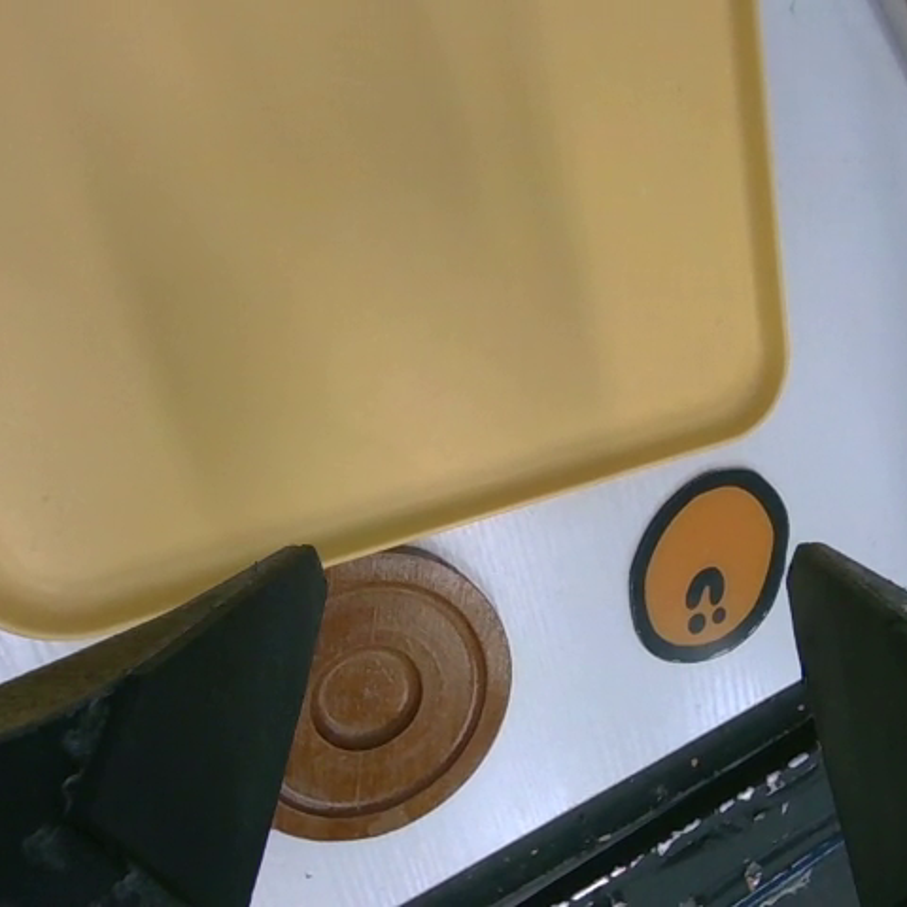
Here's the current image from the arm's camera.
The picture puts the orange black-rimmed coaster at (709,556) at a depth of 0.364 meters.
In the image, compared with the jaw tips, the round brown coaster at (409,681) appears lower.
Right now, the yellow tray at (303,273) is 0.164 meters from the gripper tips.
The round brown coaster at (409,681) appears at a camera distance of 0.304 meters.
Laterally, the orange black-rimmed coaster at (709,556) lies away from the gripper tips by 0.067 meters right.
